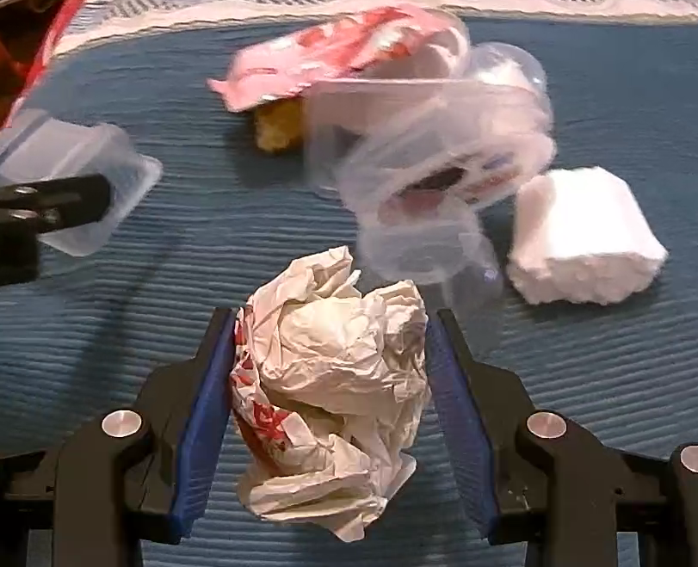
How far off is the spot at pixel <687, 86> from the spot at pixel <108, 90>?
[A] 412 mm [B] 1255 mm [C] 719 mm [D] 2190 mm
A
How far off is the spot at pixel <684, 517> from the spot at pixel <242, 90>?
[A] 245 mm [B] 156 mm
A
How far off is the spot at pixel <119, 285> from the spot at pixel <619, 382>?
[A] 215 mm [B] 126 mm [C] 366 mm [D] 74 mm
A
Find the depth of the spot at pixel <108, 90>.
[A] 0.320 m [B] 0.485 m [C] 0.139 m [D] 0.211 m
A
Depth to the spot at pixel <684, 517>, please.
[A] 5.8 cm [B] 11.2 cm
A
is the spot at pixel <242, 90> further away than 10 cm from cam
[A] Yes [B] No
A
